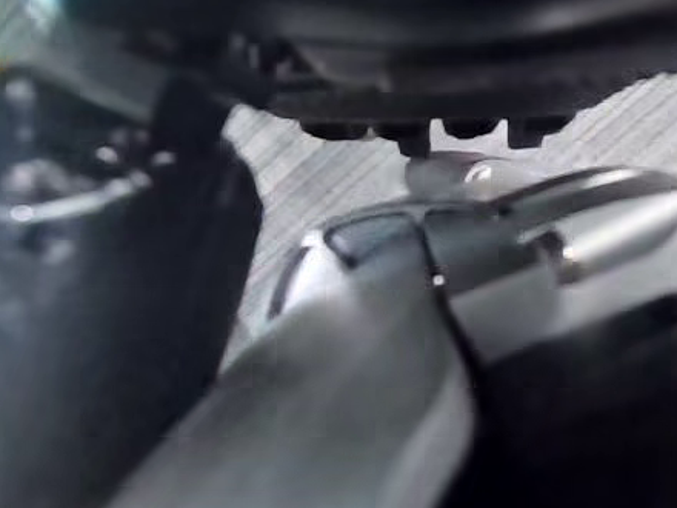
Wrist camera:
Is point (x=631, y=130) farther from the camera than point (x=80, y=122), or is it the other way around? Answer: Between point (x=631, y=130) and point (x=80, y=122), the one lying at greater depth is point (x=631, y=130).
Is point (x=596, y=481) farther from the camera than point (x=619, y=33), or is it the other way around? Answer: Between point (x=596, y=481) and point (x=619, y=33), the one lying at greater depth is point (x=619, y=33).
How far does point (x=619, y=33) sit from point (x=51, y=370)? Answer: Going straight from point (x=51, y=370) to point (x=619, y=33) covers 10.6 centimeters.
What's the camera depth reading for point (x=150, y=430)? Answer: The camera is separated from point (x=150, y=430) by 7.5 centimeters.
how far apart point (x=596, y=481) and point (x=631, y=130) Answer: The distance from point (x=596, y=481) to point (x=631, y=130) is 61.0 centimeters.
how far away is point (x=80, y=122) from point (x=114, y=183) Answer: The real-world distance between point (x=114, y=183) and point (x=80, y=122) is approximately 1.1 centimeters.
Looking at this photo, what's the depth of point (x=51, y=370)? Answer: The range from the camera to point (x=51, y=370) is 7.0 centimeters.
